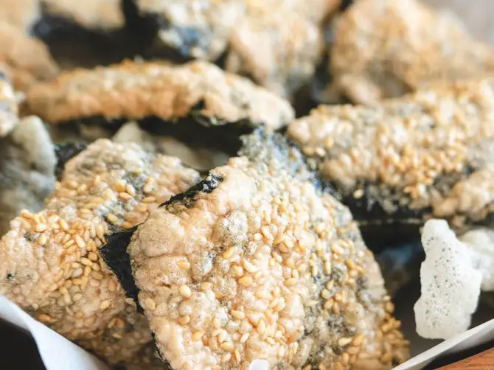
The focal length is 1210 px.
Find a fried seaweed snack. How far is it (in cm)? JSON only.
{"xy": [263, 281], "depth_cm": 25.9}
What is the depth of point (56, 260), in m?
0.257
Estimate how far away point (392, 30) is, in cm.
33.2
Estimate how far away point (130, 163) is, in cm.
27.3
